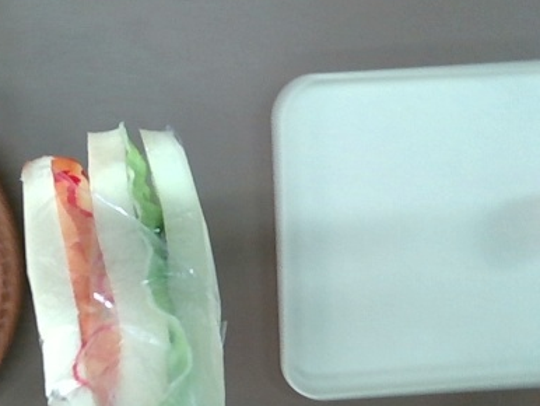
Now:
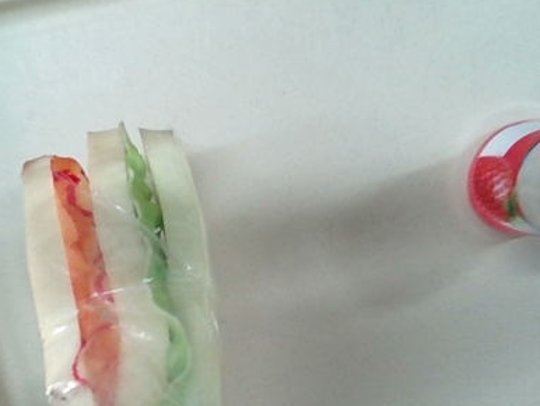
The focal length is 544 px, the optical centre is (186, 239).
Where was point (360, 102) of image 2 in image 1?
[504, 156]
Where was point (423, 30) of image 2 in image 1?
out of view
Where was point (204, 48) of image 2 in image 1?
[430, 115]
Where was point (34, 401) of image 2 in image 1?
[296, 295]
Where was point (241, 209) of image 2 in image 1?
[431, 204]
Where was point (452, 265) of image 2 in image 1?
[537, 251]
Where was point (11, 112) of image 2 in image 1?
[322, 134]
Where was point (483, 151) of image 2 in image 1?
out of view
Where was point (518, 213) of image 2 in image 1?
out of view
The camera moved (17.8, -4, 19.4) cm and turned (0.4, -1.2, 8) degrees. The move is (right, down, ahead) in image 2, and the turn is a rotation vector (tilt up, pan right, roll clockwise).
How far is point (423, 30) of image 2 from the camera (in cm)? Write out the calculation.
Match in image 1: out of view, so can't triangulate
Depth by eye ≈ 22.9 cm
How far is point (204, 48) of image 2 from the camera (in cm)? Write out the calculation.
Match in image 1: (430, 115)
Lens distortion: small
With the camera's turn undone = (430, 115) rotated by (-0.4, 1.2, -8) degrees = (424, 84)
Shift in x = 424 - 204 = 220 px
Pixels from centre = 424 - 186 = 238 px
Depth = (focal length * move right - pixels from centre * move ahead) / shift = (544 * 17.8 - 238 * 19.4) / 220 = (9683.2 - 4617.2) / 220 = 5066 / 220 = 23.0 cm
